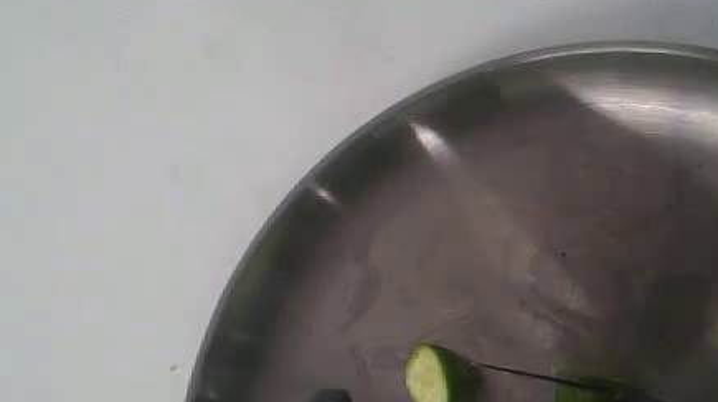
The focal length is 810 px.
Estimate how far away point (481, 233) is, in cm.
26.8
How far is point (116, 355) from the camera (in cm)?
29.9
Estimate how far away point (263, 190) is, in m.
0.30
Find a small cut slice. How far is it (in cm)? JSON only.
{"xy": [433, 379], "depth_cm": 24.6}
